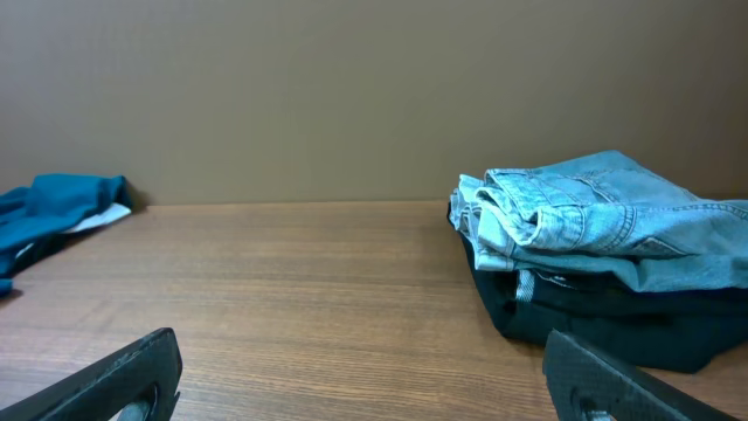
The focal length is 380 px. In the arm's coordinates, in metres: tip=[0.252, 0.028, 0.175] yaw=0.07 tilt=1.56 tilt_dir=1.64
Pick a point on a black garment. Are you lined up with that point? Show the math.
Black garment: pixel (673, 339)
Where the gripper would land if it went straight down: below the picture
Offset right in the picture ≈ 0.230 m
Offset up in the picture ≈ 0.162 m
Picture right, in the arm's axes = (cos(yaw), sin(yaw)) = (cos(0.07), sin(0.07)) = (0.998, 0.070)
Picture up, in the arm's axes = (-sin(yaw), cos(yaw)) = (-0.070, 0.998)
Move = offset right × picture right + offset up × picture up = 0.230 × (0.998, 0.070) + 0.162 × (-0.070, 0.998) = (0.218, 0.178) m
New position = tip + move = (0.252, 0.028) + (0.218, 0.178) = (0.470, 0.206) m
Distance to move = √(0.218² + 0.178²) = 0.281 m
Lined up (within 0.02 m)? 0.281 ≥ 0.02, so no
